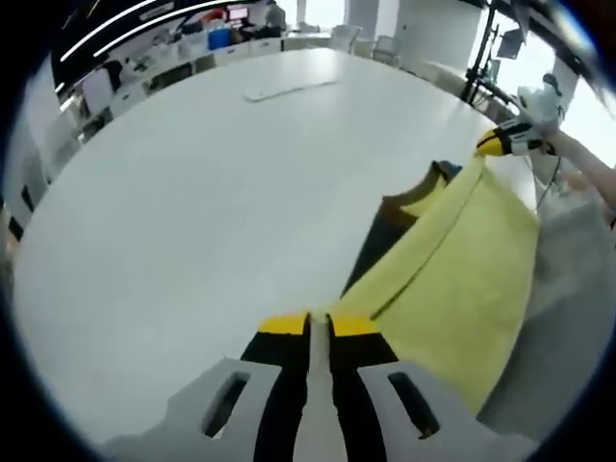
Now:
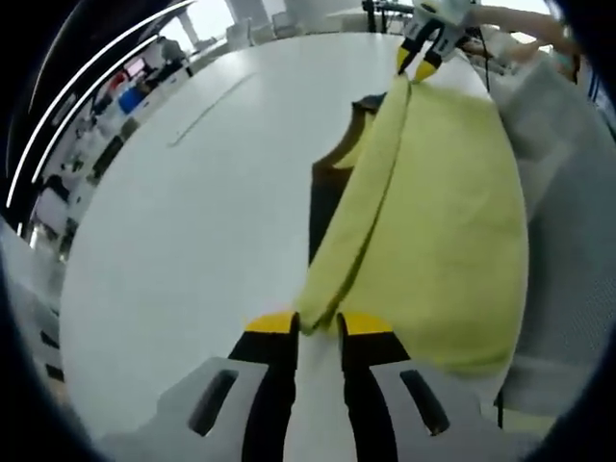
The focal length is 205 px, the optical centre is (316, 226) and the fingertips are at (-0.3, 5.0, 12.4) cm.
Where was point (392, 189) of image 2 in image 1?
[438, 253]
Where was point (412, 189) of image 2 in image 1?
[453, 261]
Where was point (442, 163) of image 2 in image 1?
[482, 251]
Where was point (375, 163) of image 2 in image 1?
[435, 224]
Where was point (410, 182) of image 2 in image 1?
[454, 255]
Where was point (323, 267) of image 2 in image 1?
[362, 293]
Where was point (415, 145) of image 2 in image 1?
[468, 226]
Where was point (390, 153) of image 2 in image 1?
[448, 222]
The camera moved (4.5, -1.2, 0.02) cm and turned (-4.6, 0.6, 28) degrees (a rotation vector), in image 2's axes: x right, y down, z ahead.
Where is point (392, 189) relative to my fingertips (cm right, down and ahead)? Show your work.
Same point in image 1: (438, 253)
Lens distortion: too large to triangulate
Estimated depth ~ 17.4 cm
Right of the camera ~ 6.9 cm
Down from the camera ~ -3.4 cm
Offset = (right, down, depth) - fingertips = (6.9, -3.4, 17.4) - (-0.3, 5.0, 12.4) = (7.2, -8.4, 5.0) cm
Between the fingers? no
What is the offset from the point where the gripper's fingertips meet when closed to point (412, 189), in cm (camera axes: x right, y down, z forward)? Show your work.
Same point in image 1: (453, 261)
Lens distortion: too large to triangulate
Estimated depth ~ 17.0 cm
Right of the camera ~ 8.8 cm
Down from the camera ~ -3.4 cm
Offset = (right, down, depth) - fingertips = (8.8, -3.4, 17.0) - (-0.3, 5.0, 12.4) = (9.1, -8.4, 4.6) cm
Between the fingers? no
